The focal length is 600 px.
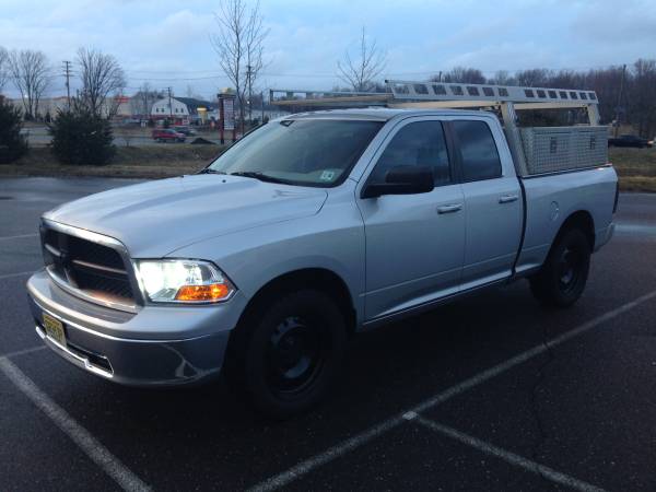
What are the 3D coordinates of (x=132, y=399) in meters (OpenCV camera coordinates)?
(-1.25, 0.99, 3.85)

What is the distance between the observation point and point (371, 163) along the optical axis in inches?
155

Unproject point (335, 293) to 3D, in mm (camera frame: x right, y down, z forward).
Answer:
(45, 298, 3764)

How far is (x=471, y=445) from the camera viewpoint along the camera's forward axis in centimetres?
335

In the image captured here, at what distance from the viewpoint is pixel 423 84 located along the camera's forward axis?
5.32 metres

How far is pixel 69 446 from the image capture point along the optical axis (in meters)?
3.29

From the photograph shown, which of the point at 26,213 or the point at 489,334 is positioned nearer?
the point at 489,334

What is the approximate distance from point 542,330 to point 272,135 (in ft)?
9.52

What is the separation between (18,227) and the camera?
33.4ft

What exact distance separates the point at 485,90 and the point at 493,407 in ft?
9.85

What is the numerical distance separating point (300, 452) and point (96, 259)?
153 cm

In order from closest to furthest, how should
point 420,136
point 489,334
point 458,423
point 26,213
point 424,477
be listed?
1. point 424,477
2. point 458,423
3. point 420,136
4. point 489,334
5. point 26,213

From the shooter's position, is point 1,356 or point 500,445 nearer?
point 500,445

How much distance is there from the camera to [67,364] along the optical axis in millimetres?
4359

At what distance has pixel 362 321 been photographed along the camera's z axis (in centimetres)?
392

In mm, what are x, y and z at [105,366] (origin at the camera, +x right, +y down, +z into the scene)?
(-1153, 626, 3111)

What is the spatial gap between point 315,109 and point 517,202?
2167 mm

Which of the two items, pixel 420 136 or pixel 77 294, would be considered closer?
pixel 77 294

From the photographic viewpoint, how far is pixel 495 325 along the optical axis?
5.46m

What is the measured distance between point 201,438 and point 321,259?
1225 mm

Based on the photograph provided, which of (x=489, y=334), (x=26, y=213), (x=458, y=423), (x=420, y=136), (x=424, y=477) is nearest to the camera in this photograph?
(x=424, y=477)

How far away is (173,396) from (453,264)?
2175mm

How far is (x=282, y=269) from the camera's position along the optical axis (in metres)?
3.30
